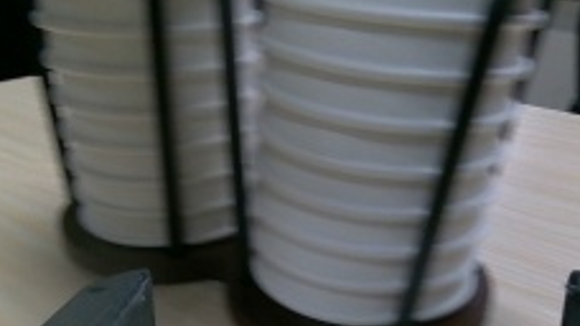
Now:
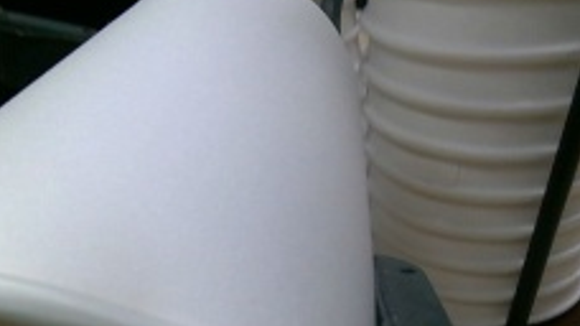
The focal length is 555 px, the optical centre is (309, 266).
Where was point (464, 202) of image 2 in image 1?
[353, 178]
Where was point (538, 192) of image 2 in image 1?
[427, 170]
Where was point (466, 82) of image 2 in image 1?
[359, 45]
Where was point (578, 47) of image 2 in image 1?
[467, 17]
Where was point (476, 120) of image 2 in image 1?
[368, 88]
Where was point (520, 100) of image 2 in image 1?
[411, 68]
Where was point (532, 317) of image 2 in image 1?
[419, 312]
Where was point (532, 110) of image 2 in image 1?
[423, 79]
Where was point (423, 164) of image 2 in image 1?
[313, 136]
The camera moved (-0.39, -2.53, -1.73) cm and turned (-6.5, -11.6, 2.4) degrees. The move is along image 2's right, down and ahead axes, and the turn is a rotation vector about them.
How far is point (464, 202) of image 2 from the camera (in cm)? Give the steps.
In image 1: (353, 178)
Lens distortion: small
Corrected for the turn = (353, 178) rotated by (6.5, 11.6, -2.4) degrees = (467, 103)
Shift in y = 103 − 202 = -99 px
Pixels from centre = 103 − 266 = -163 px
Depth = (focal length × move down − pixels from centre × move ahead) / shift = (555 × (-2.53) − (-163) × (-1.73)) / (-99) = (-1404.15 − 281.99) / (-99) = -1686.14 / (-99) = 17.0 cm
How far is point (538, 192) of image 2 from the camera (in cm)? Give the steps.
In image 1: (427, 170)
Lens distortion: small
Corrected for the turn = (427, 170) rotated by (6.5, 11.6, -2.4) degrees = (551, 87)
Shift in y = 87 − 192 = -105 px
Pixels from centre = 87 − 266 = -179 px
Depth = (focal length × move down − pixels from centre × move ahead) / shift = (555 × (-2.53) − (-179) × (-1.73)) / (-105) = (-1404.15 − 309.67) / (-105) = -1713.82 / (-105) = 16.3 cm
